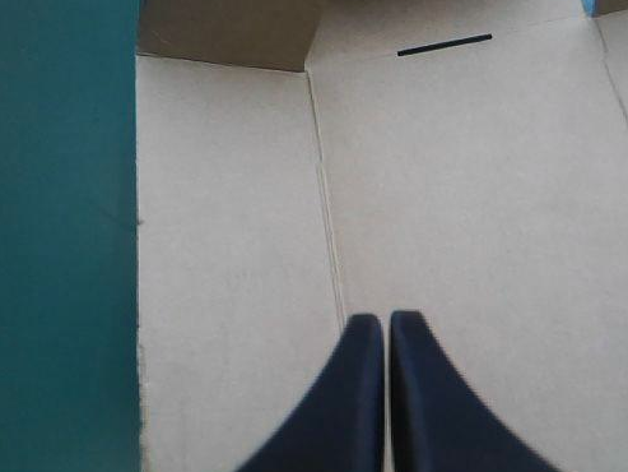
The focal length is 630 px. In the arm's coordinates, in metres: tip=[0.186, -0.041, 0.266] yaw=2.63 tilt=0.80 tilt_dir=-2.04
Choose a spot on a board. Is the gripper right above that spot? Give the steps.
Board: pixel (487, 200)
Spot straight below the gripper: (410, 436)
Offset right in the picture ≈ 0.049 m
Offset up in the picture ≈ 0.119 m
Picture right, in the arm's axes = (cos(yaw), sin(yaw)) = (cos(2.63), sin(2.63)) = (-0.872, 0.490)
Picture up, in the arm's axes = (-sin(yaw), cos(yaw)) = (-0.490, -0.872)
Move = offset right × picture right + offset up × picture up = 0.049 × (-0.872, 0.490) + 0.119 × (-0.490, -0.872) = (-0.101, -0.080) m
New position = tip + move = (0.186, -0.041) + (-0.101, -0.080) = (0.085, -0.121) m
Length of the move = √((-0.101)² + (-0.080)²) = 0.129 m
Lined up (within 0.02 m)? 0.129 ≥ 0.02, so no
